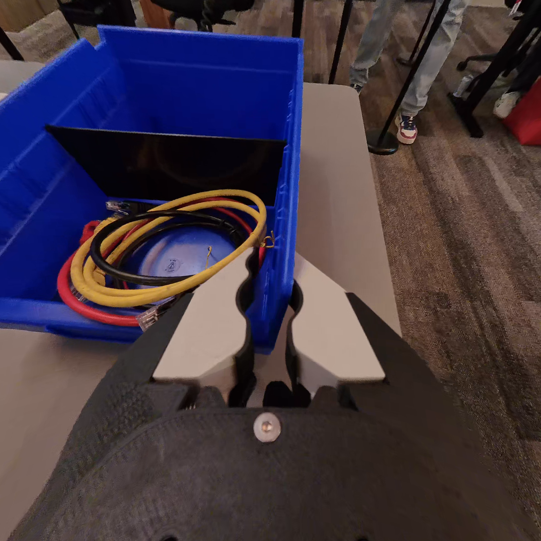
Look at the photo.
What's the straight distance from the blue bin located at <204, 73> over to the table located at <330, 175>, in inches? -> 7 in
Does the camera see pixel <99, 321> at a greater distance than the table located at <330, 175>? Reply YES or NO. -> NO
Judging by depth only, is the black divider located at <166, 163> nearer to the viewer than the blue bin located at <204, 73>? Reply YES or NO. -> YES
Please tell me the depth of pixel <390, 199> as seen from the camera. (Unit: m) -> 1.24 m
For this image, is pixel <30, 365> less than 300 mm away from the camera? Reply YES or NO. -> YES
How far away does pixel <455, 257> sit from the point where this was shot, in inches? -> 42 in
